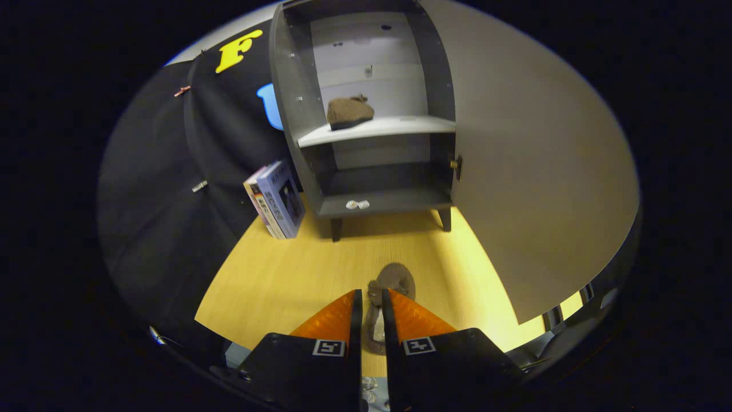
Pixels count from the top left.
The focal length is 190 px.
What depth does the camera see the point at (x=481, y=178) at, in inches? approximately 10.7 inches
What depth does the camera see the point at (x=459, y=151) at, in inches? approximately 13.3 inches
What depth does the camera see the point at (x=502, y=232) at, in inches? approximately 8.8 inches
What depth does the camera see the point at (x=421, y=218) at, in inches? approximately 22.6 inches
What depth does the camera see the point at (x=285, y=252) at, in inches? approximately 20.3 inches
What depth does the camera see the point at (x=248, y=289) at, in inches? approximately 15.2 inches
